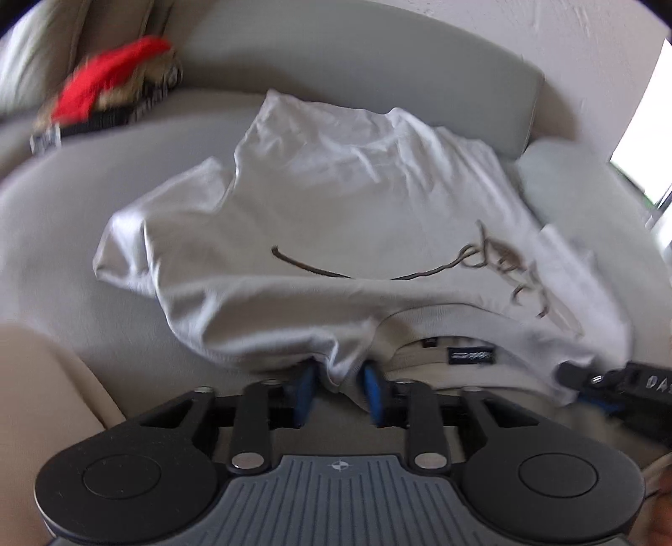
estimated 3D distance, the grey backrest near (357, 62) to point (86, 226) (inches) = 21
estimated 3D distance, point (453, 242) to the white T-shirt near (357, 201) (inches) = 4
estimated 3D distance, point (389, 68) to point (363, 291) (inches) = 21
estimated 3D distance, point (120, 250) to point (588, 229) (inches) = 20
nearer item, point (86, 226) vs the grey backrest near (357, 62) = point (86, 226)
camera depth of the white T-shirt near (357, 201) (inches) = 11
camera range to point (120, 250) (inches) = 6
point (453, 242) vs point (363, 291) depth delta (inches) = 5
